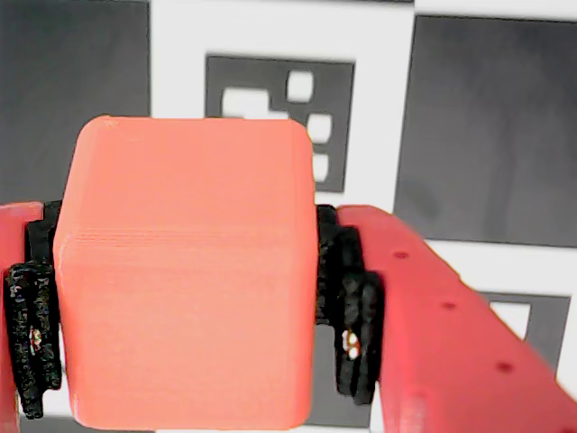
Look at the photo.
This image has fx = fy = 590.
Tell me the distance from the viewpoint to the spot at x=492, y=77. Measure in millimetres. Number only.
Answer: 151
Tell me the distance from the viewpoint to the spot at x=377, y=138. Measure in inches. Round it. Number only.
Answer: 6
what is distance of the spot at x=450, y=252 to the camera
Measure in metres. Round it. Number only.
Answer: 0.17
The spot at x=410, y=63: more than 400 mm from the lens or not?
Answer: no
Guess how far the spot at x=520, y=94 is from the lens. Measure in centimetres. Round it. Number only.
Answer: 15
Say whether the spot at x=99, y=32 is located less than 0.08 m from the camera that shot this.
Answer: no
